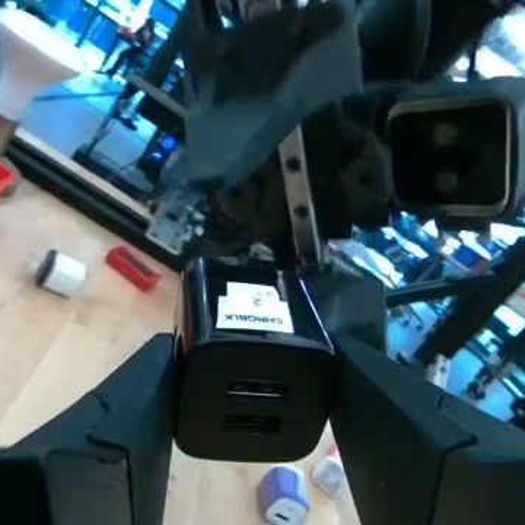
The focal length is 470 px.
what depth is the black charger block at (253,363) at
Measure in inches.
3.5
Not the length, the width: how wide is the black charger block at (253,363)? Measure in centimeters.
3.0
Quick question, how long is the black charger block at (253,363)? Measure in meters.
0.046
